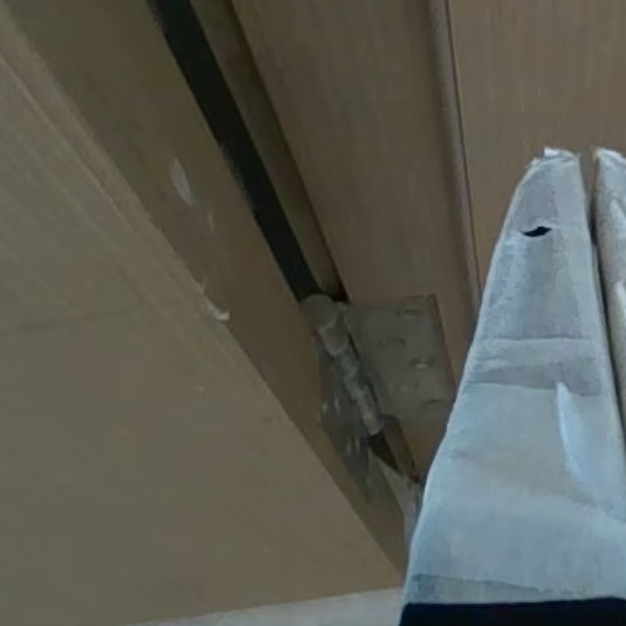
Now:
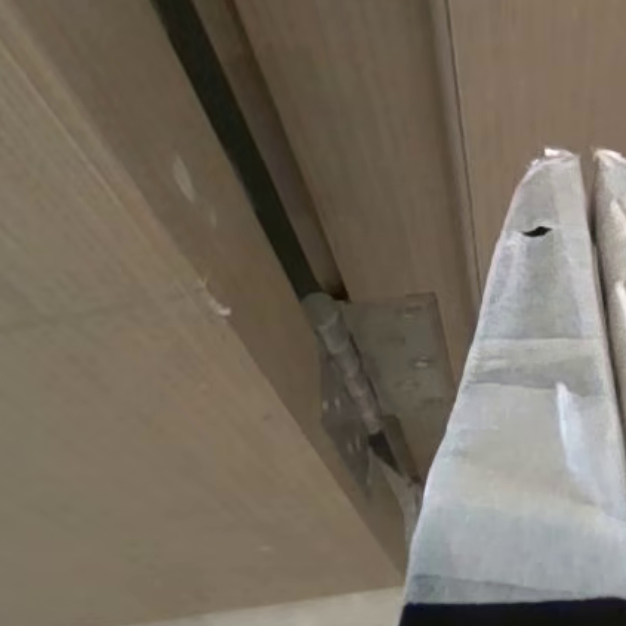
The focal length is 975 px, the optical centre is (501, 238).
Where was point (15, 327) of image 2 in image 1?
[12, 332]
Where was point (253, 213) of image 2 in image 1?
[252, 216]
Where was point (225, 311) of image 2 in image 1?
[223, 316]
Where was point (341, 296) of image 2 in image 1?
[340, 298]
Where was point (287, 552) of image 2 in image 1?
[287, 553]
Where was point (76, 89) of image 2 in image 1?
[71, 94]
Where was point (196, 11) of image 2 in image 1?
[194, 13]
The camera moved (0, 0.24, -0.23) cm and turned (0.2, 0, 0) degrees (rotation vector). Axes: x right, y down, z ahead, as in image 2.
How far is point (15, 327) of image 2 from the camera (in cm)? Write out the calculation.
Same point in image 1: (12, 332)
Lens distortion: small
Corrected for the turn = (12, 332) rotated by (-0.2, 0, 0) degrees = (12, 335)
Disparity in y = 335 - 327 = 8 px, too small to triangulate
Depth: about 29.2 cm
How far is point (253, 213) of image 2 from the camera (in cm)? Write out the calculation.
Same point in image 1: (252, 216)
Lens distortion: small
Corrected for the turn = (252, 216) rotated by (-0.2, 0, 0) degrees = (252, 219)
Disparity in y = 219 - 213 = 6 px, too small to triangulate
Depth: about 35.8 cm
